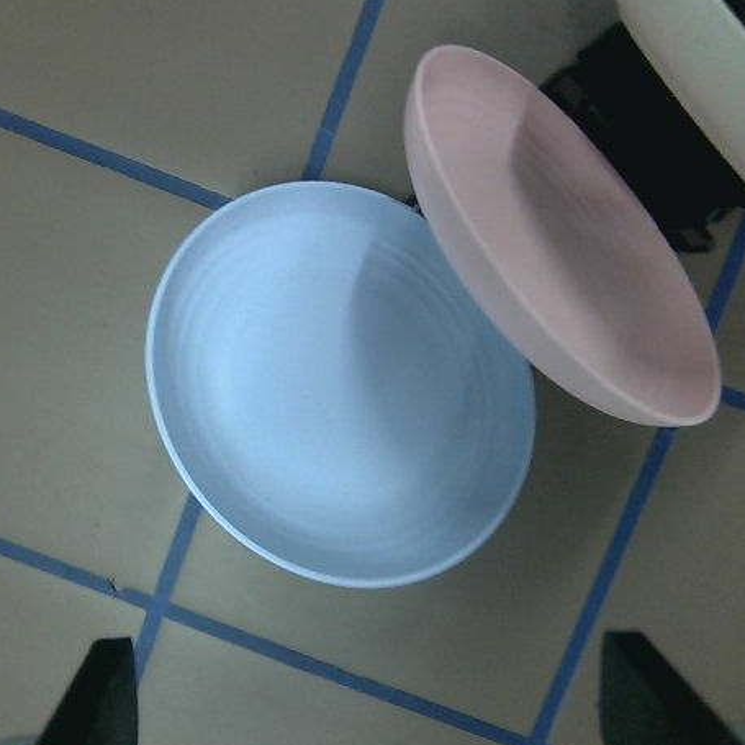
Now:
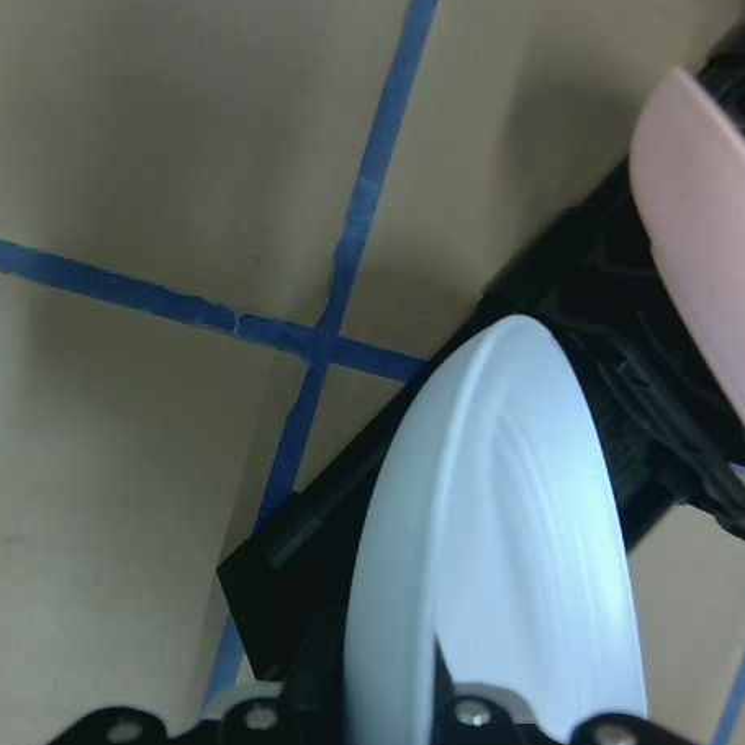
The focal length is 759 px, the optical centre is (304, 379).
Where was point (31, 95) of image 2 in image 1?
[136, 76]
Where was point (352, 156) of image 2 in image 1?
[316, 114]
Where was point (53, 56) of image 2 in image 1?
[149, 55]
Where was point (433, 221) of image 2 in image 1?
[367, 157]
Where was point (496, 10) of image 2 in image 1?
[416, 27]
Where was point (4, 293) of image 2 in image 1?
[112, 182]
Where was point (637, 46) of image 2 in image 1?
[519, 48]
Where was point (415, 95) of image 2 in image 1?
[358, 79]
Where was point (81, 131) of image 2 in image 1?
[160, 96]
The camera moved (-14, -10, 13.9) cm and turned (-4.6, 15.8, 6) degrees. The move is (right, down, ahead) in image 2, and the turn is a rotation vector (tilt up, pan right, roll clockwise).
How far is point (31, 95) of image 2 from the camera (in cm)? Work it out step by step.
Match in image 1: (136, 76)
Lens distortion: small
Without the rotation = (136, 76) rotated by (4.6, -15.8, -6) degrees = (-157, -4)
Shift in x = -157 − 31 = -188 px
Pixels from centre = -157 − 304 = -461 px
Depth = (focal length × move right − pixels from centre × move ahead) / shift = (759 × (-14) − (-461) × 13.9) / (-188) = (-10626 − (-6407.9)) / (-188) = -4218.1 / (-188) = 22.4 cm
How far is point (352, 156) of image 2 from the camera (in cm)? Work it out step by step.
Match in image 1: (316, 114)
Lens distortion: small
Without the rotation = (316, 114) rotated by (4.6, -15.8, -6) degrees = (65, 42)
Shift in x = 65 − 352 = -287 px
Pixels from centre = 65 − 304 = -239 px
Depth = (focal length × move right − pixels from centre × move ahead) / shift = (759 × (-14) − (-239) × 13.9) / (-287) = (-10626 − (-3322.1)) / (-287) = -7303.9 / (-287) = 25.4 cm
